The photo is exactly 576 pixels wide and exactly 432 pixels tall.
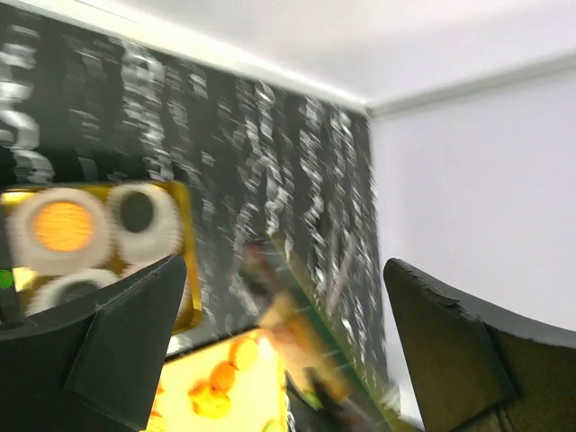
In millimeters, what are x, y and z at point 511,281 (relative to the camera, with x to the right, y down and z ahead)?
(478, 133, 747)

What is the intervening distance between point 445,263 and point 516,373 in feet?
2.74

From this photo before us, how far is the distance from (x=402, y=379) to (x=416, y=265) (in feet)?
1.01

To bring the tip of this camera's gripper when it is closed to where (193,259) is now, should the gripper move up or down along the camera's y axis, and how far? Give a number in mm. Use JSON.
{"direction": "down", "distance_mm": 33}

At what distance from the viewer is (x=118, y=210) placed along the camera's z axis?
0.37m

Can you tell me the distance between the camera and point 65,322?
0.239 ft

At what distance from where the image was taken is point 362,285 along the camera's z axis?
30.95 inches

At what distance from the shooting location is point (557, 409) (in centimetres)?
6.0

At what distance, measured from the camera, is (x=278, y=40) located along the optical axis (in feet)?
1.61

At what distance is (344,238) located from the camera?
0.74m

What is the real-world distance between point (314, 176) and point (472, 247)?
1.357 feet

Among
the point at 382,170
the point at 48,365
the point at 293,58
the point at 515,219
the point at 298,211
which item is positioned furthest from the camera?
the point at 382,170

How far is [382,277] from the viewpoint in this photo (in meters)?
0.86

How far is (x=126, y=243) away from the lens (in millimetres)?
379

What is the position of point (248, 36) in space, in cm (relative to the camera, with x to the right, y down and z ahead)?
(-5.5, -25.1, 47.7)

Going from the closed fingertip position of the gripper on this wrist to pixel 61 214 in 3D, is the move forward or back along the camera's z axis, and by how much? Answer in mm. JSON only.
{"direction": "forward", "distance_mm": 183}

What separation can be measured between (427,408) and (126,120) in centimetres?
41.0

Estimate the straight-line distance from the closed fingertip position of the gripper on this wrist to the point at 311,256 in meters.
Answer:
0.51

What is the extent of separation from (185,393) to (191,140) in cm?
32.5

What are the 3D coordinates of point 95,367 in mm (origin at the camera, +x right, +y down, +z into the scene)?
(-44, 34, 79)

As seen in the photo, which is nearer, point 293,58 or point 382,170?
point 293,58

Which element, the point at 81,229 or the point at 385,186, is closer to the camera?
the point at 81,229

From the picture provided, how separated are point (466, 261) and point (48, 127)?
814 millimetres

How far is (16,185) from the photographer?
1.046 ft

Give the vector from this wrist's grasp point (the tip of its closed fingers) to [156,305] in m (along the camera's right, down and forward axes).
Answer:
(-0.042, 0.009, -0.034)

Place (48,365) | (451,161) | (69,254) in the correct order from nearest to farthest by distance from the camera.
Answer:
(48,365) → (69,254) → (451,161)

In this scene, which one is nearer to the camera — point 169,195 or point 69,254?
point 69,254
